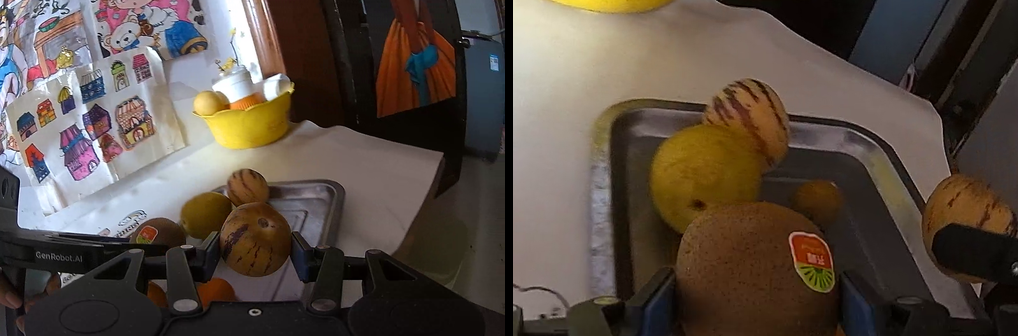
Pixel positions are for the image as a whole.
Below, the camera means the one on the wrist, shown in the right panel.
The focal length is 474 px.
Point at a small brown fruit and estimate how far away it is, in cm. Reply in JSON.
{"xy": [817, 199], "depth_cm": 26.1}
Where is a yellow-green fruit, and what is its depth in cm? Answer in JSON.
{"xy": [703, 174], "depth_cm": 20.7}
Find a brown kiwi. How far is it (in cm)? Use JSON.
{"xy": [753, 285], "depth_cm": 12.8}
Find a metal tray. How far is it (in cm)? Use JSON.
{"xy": [871, 164], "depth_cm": 33.3}
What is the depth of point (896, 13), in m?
1.749
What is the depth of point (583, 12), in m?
0.381
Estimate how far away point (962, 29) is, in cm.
215.8
